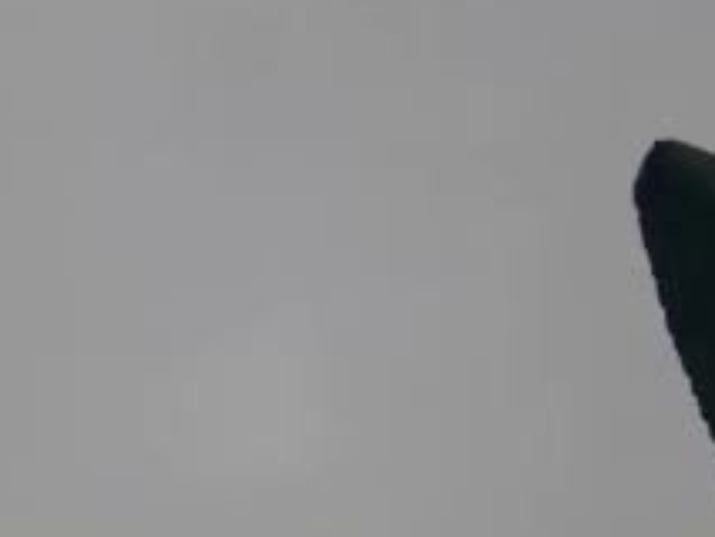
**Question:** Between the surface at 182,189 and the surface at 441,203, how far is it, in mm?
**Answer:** 79 millimetres

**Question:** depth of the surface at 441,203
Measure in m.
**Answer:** 0.343 metres

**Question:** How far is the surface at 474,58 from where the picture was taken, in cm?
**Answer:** 40.1 centimetres

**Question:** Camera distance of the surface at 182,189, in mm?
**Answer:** 326 millimetres

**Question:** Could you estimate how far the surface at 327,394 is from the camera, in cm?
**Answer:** 28.2 centimetres

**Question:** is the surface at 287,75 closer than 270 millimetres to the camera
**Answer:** No

